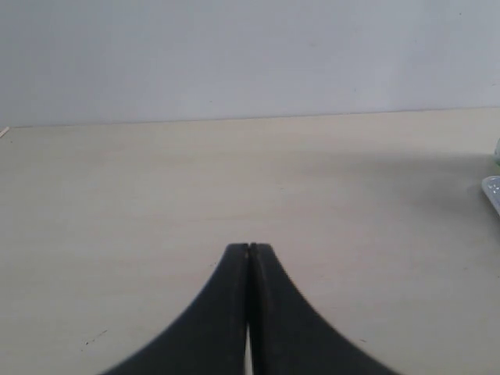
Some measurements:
Still short of the white tray at <492, 191> after the jaws advance 60 centimetres straight ahead? Return a boolean.

False

Exercise: find the lateral displacement from the fingertips to the white tray at <492, 191>. A rough figure will do. Don't use digits.

Right twenty-eight centimetres

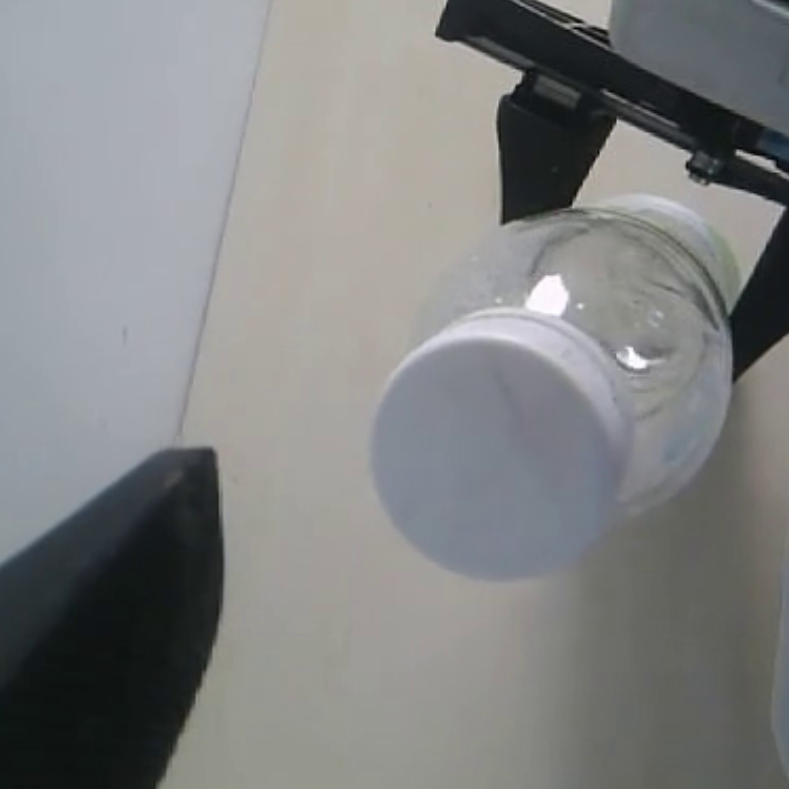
Still short of the cap at <497, 455> after the jaws advance 5 centimetres straight ahead? Return a boolean.

False

